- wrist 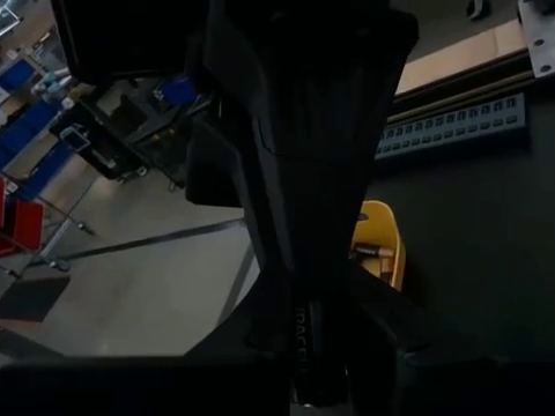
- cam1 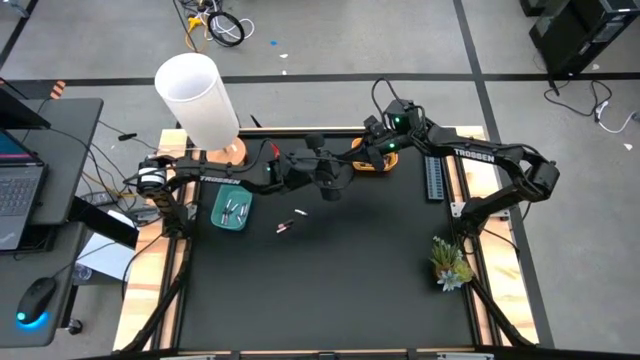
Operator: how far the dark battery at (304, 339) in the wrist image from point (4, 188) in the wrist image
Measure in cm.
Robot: Approx. 384 cm
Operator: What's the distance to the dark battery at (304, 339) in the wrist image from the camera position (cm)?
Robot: Approx. 9 cm
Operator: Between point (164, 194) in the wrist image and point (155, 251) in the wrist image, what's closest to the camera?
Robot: Point (155, 251) in the wrist image
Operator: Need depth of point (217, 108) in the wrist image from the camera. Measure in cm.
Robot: Approx. 15 cm
